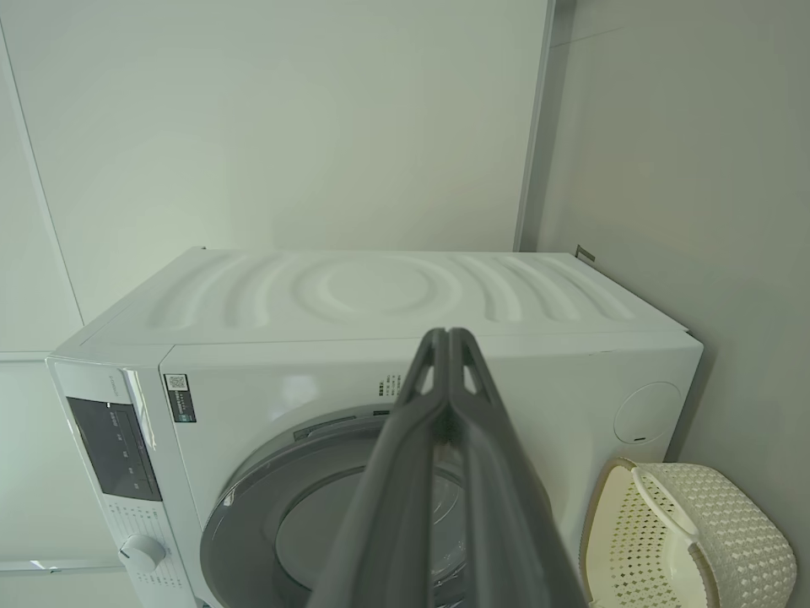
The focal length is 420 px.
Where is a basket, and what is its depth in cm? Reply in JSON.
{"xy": [645, 572], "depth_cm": 57.3}
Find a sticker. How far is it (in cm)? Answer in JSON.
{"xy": [176, 385], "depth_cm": 44.8}
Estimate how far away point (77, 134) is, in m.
0.837
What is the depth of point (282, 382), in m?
0.480
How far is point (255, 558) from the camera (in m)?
0.570
